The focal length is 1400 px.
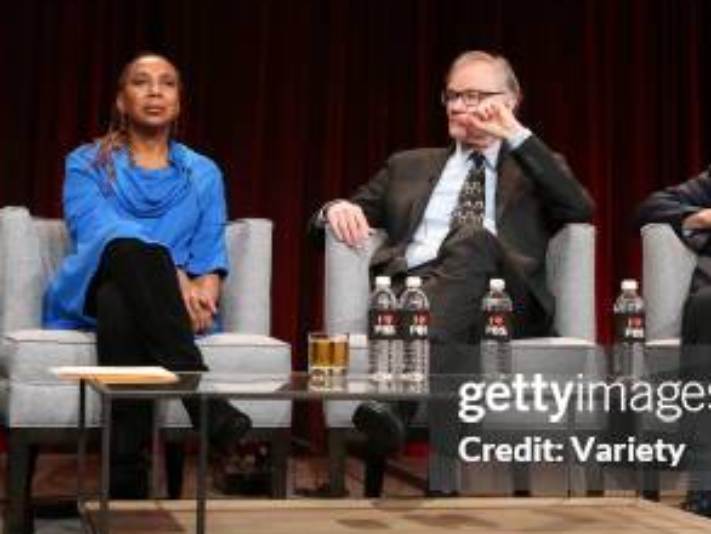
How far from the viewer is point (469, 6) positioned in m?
5.05

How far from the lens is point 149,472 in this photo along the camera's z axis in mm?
2994

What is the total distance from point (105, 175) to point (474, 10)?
218cm

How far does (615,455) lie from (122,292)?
40.9 inches

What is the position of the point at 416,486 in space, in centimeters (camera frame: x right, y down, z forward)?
(16, 60, 382)

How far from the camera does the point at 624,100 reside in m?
5.22

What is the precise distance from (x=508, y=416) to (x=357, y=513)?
0.31 metres

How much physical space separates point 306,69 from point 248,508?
2.70 metres

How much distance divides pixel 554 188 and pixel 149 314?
1010 millimetres

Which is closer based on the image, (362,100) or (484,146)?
(484,146)

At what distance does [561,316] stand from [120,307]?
104 centimetres

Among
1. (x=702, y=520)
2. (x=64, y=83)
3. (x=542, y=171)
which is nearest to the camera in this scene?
(x=702, y=520)

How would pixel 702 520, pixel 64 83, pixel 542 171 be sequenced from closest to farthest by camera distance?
pixel 702 520
pixel 542 171
pixel 64 83

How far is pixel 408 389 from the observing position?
6.90ft

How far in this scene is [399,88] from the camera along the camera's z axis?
498 cm

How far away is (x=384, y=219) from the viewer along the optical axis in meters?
3.47

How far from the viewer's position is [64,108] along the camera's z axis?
15.3ft

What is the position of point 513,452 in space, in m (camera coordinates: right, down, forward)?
(0.30, 0.35, 2.66)

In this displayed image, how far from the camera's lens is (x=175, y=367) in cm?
281

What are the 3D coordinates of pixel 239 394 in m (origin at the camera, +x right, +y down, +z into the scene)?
(-0.17, 0.18, 1.99)

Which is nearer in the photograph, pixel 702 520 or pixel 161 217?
pixel 702 520

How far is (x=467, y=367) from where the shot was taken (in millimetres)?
3019

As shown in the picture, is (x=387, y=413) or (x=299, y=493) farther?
(x=299, y=493)
